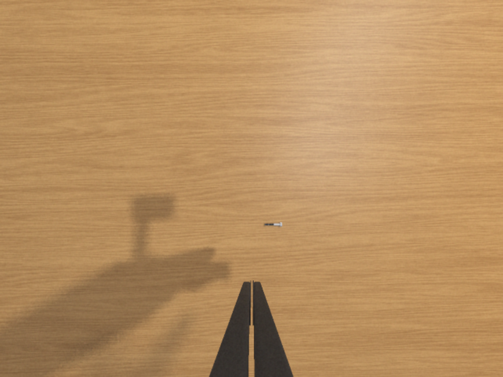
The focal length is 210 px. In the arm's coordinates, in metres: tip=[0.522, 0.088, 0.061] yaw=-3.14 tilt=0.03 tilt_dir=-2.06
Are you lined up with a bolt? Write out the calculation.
Bolt: at (273, 224)
Spot straight below the gripper: (250, 232)
Error right in the picture ~ 0.029 m
Error up in the picture ~ 0.011 m
Picture right, in the arm's axes = (cos(yaw), sin(yaw)) = (cos(-3.14), sin(-3.14)) = (-1.000, -0.002)
Picture up, in the arm's axes = (-sin(yaw), cos(yaw)) = (0.002, -1.000)
Move = error right * picture right + error up * picture up = 0.029 * (-1.000, -0.002) + 0.011 * (0.002, -1.000) = (-0.029, -0.011) m
New position = tip + move = (0.522, 0.088) + (-0.029, -0.011) = (0.493, 0.077) m
Length of the move = sqrt((-0.029)**2 + (-0.011)**2) = 0.031 m
Lined up (within 0.02 m)? 0.031 >= 0.02, so no
